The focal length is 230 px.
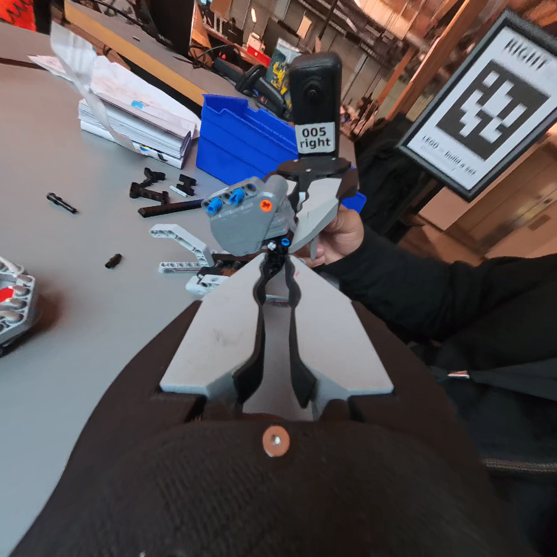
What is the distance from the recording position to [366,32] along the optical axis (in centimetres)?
484.7

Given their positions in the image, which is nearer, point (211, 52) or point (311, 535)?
point (311, 535)

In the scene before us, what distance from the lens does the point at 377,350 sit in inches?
2.94

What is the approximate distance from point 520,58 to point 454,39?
3.280 metres

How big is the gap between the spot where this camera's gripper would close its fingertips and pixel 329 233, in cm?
12.1

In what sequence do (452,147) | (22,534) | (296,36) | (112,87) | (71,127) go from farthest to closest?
(296,36)
(452,147)
(112,87)
(71,127)
(22,534)

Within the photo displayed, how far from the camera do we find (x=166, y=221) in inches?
10.48

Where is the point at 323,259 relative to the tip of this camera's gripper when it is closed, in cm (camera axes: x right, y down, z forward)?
(5.1, -0.6, 11.4)

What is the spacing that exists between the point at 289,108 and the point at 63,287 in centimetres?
83.7

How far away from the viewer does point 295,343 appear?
0.078 m

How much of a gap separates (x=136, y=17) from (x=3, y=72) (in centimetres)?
58.8

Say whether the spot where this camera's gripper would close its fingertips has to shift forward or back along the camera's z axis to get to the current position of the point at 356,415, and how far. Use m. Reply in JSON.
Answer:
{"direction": "back", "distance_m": 0.092}

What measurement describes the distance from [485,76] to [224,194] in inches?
30.15

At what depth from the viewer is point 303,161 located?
249mm

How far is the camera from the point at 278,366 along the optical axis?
20.4 cm

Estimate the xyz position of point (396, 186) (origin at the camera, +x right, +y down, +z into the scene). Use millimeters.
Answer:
(511, -401, 1013)

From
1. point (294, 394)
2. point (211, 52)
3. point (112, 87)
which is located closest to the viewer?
point (294, 394)

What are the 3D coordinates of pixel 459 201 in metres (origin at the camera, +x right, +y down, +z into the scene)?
(3.552, -1.504, 4.582)

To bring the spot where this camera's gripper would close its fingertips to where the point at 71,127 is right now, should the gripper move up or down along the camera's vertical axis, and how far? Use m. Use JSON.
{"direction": "up", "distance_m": 0.182}

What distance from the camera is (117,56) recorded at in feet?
1.891

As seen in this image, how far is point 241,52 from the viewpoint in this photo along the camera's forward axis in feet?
11.181

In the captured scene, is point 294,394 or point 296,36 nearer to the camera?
point 294,394

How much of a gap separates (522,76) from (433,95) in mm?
5303

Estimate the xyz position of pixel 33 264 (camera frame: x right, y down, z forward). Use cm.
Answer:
(-17.6, -1.0, 16.7)

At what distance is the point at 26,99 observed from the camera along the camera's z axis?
0.996 ft

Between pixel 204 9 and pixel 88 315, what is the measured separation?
385.6cm

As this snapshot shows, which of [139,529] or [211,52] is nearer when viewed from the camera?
[139,529]
